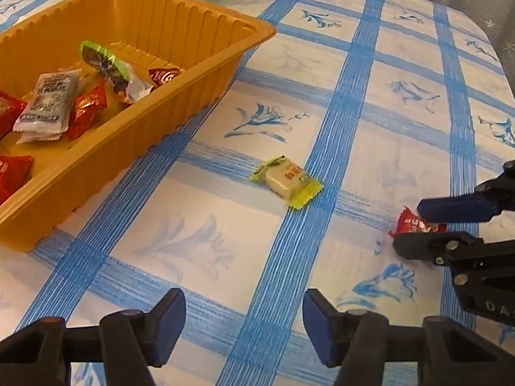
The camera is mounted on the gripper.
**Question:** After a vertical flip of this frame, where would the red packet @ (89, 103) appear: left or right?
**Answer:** left

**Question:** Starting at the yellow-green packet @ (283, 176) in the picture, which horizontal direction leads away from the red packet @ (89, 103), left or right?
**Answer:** right

